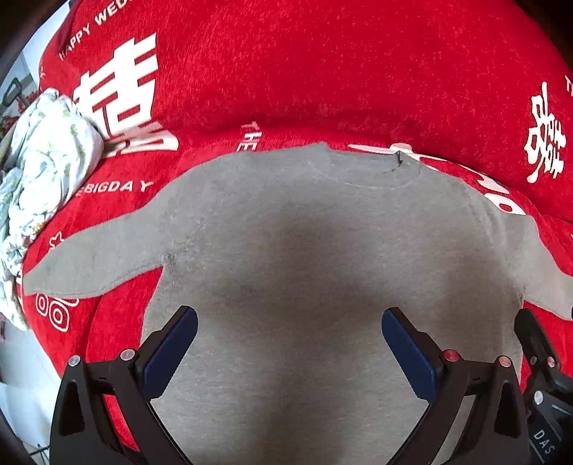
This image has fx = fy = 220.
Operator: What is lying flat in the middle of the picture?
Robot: It is a grey long-sleeved top.
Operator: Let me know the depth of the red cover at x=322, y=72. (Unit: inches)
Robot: 8.6
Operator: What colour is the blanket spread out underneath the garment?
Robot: The blanket is bright red.
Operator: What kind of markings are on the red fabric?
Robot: White characters and lettering
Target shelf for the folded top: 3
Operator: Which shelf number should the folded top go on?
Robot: The folded top should go on shelf 3.
